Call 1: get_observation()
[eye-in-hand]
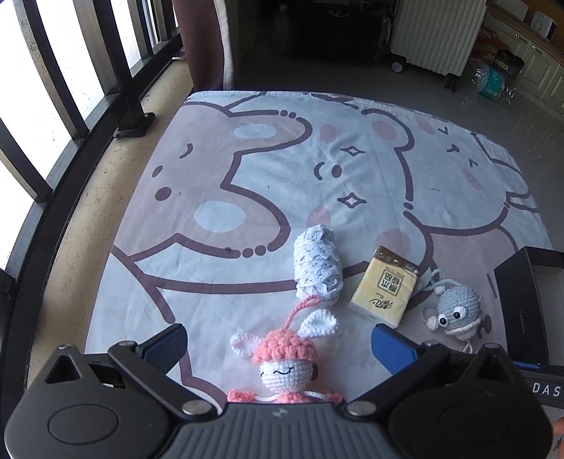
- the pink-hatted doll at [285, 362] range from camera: 21.2 cm
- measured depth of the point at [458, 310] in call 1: 22.9 cm
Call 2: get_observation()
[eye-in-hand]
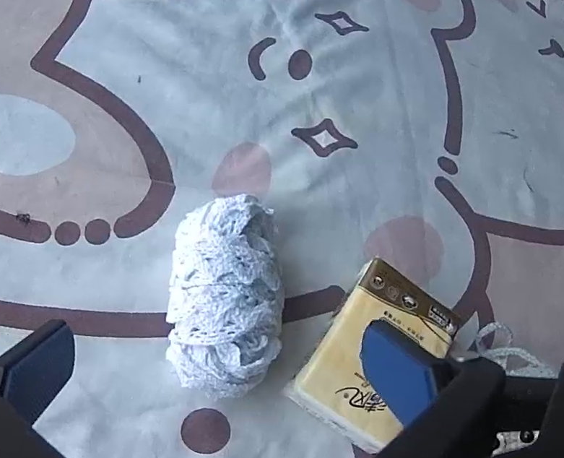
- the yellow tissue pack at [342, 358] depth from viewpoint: 22.4 cm
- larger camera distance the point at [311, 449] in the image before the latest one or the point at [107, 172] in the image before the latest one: the point at [107, 172] in the image before the latest one
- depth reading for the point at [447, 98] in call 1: 91.9 cm
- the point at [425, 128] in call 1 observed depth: 45.2 cm
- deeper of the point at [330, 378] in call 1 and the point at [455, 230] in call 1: the point at [455, 230] in call 1
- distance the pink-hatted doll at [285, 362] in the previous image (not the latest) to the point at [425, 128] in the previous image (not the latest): 47.0 cm
